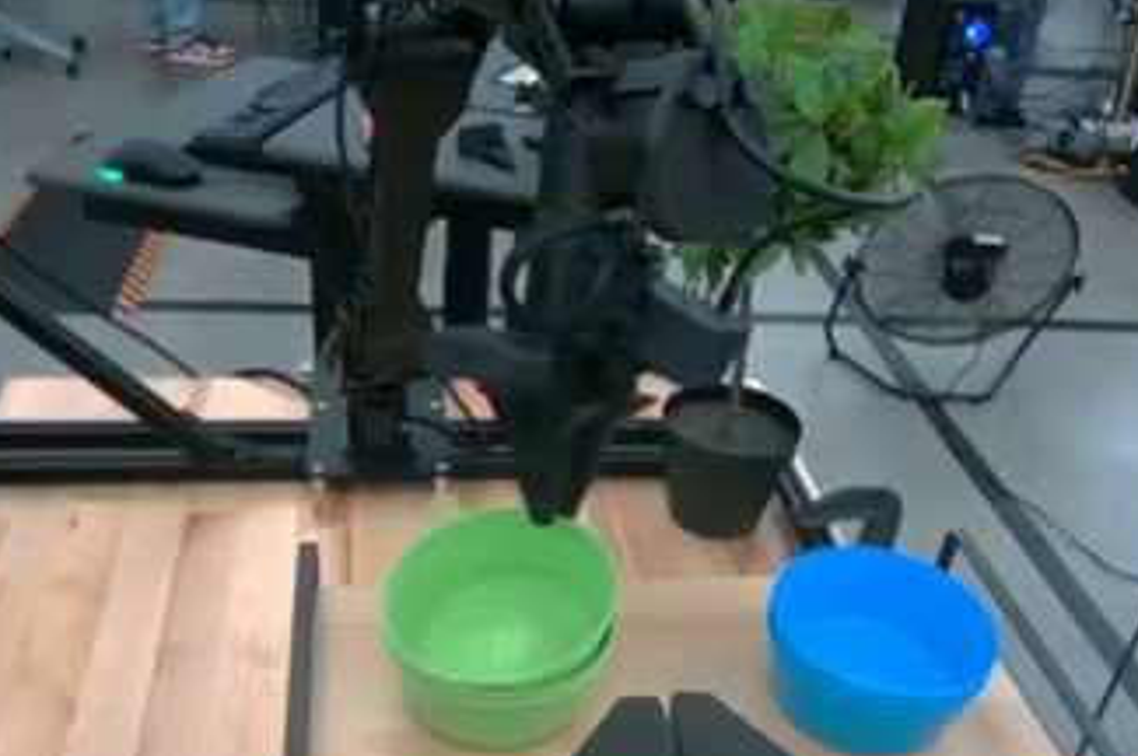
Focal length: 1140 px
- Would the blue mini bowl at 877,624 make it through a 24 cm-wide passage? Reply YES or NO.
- YES
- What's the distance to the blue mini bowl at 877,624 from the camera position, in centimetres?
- I'd estimate 63.1 cm.
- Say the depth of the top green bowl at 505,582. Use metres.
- The depth is 0.629 m.
